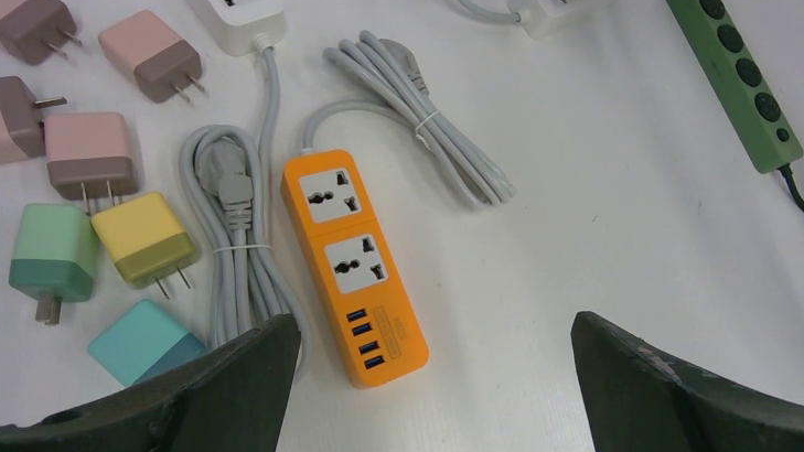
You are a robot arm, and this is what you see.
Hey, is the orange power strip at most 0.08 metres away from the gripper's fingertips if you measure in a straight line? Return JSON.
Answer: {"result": false}
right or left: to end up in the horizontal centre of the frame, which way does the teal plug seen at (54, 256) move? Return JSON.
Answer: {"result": "right"}
